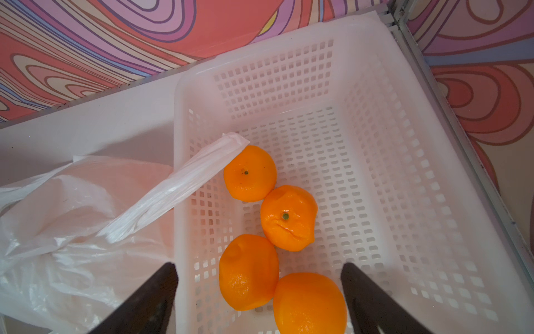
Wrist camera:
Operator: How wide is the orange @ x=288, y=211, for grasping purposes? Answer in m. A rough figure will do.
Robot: My estimate is 0.07 m.
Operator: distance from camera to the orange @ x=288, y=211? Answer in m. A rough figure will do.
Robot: The orange @ x=288, y=211 sits about 0.22 m away.
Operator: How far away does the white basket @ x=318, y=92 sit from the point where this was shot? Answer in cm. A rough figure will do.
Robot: Around 30 cm.
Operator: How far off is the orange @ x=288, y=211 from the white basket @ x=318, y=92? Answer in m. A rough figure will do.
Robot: Just about 0.19 m.
